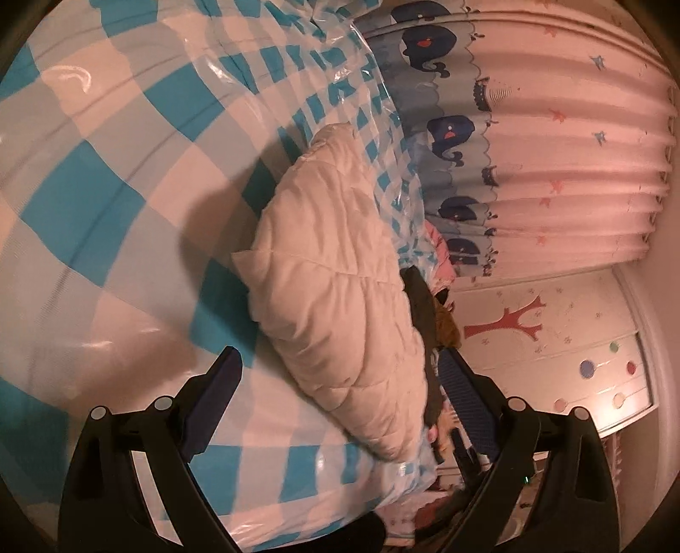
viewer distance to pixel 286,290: 14.6cm.
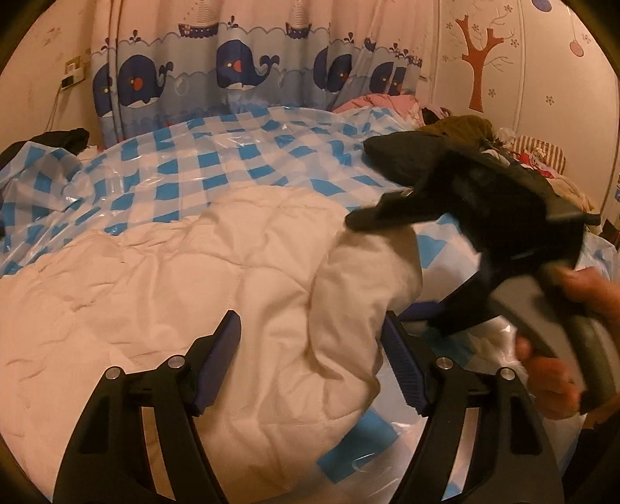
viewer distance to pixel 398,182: 57.0cm.
